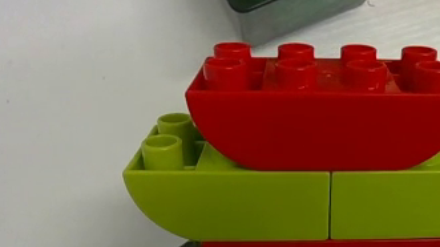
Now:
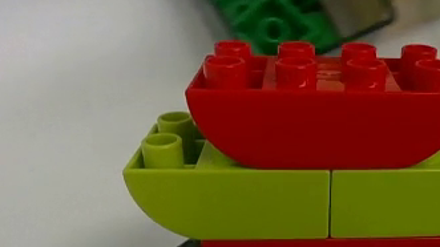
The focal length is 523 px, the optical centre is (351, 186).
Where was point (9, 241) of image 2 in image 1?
out of view
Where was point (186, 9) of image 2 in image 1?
out of view
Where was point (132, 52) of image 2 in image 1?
out of view
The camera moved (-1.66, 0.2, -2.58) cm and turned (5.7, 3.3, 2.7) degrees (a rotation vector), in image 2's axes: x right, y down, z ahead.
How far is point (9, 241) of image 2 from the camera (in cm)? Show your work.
Match in image 1: out of view, so can't triangulate
Estimated depth ≈ 25.9 cm
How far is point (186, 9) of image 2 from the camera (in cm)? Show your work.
Match in image 1: out of view, so can't triangulate
Estimated depth ≈ 29.9 cm
